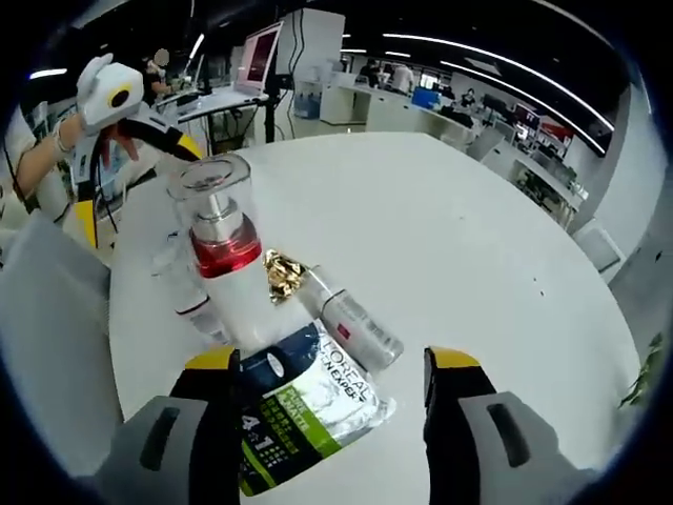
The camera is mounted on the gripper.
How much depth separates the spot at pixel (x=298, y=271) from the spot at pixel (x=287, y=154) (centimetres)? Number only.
24.7
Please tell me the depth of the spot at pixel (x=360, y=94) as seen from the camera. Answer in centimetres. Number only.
280.3
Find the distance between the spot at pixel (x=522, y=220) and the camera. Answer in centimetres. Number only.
44.5
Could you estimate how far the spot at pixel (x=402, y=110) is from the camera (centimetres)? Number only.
203.8
